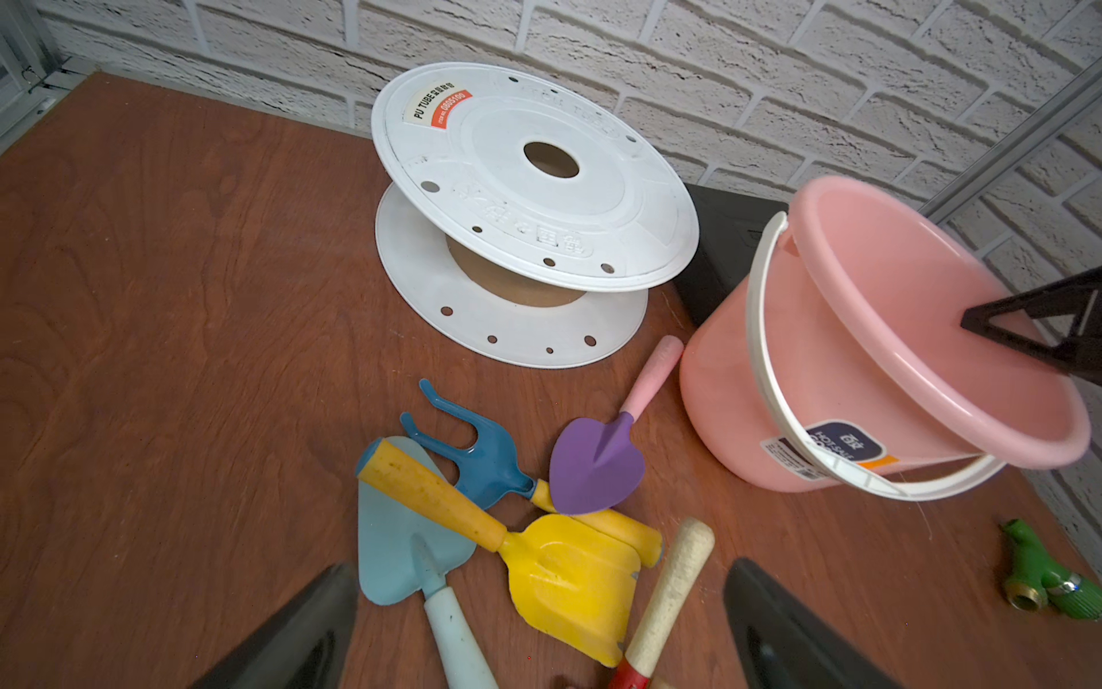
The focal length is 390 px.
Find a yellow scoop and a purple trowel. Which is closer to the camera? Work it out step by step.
Yellow scoop: pixel (571, 568), depth ≈ 26.2 cm
Purple trowel: pixel (598, 465), depth ≈ 30.5 cm
Comparison: 26.2 < 30.5
Closer: yellow scoop
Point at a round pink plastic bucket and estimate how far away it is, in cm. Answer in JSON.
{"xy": [839, 381], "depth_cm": 23.3}
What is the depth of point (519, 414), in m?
0.318
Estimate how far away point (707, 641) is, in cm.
27.4
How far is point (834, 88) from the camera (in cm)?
47.8
